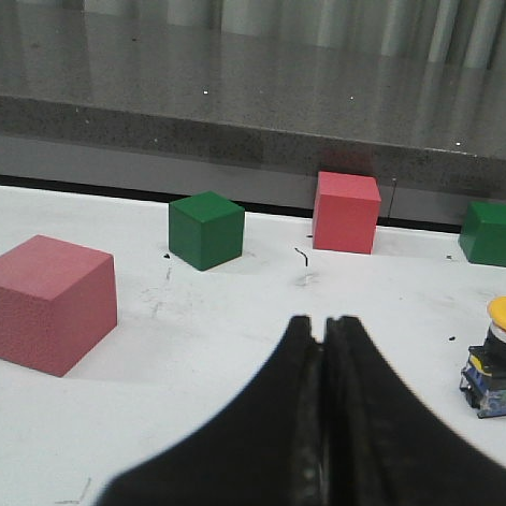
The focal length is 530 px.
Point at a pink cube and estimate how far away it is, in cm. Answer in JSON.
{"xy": [52, 300], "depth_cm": 30.7}
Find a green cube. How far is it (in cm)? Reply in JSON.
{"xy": [204, 220], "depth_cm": 44.1}
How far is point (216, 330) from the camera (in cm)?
39.4
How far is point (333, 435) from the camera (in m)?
0.098
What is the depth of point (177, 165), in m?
0.560
